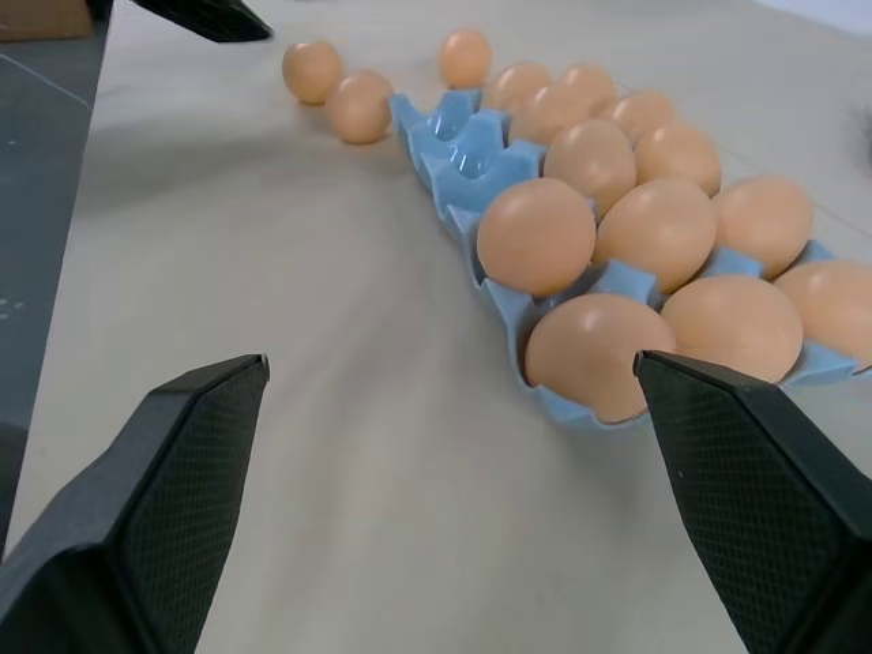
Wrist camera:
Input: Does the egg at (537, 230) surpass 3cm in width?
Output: Yes.
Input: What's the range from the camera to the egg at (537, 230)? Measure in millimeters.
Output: 187
